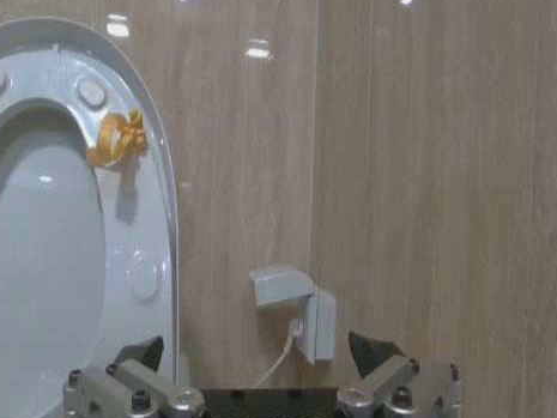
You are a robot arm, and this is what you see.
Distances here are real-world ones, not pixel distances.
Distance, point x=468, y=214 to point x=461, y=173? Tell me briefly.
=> Around 4.0 cm, point to point.
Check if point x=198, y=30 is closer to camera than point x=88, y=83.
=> Nope.
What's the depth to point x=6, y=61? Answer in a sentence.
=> Point x=6, y=61 sits about 48.8 cm away.
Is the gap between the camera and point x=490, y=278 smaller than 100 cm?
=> Yep.
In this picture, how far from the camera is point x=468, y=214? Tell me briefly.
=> 46.0 cm, roughly.
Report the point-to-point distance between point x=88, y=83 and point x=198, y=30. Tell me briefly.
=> Approximately 36.4 cm.
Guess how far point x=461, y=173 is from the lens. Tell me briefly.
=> 47.6 cm or so.
